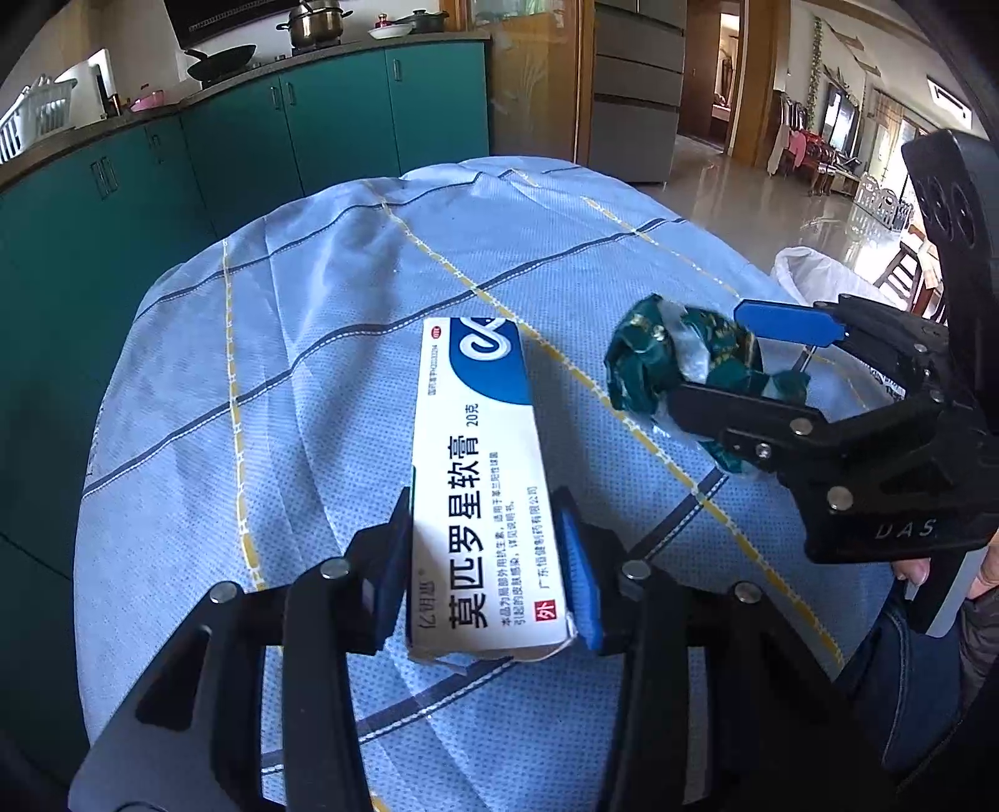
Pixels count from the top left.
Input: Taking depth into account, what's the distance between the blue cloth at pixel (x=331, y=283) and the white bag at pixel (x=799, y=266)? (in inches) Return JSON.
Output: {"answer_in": 18.9}
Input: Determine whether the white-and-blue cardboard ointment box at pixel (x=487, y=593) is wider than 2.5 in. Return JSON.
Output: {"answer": false}
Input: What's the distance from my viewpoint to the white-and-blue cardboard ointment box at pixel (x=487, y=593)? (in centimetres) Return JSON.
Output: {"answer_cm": 8.9}
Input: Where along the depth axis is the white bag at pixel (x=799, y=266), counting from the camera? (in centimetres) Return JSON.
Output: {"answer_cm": 31.4}
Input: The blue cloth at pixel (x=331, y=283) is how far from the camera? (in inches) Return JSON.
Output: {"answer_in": 8.7}
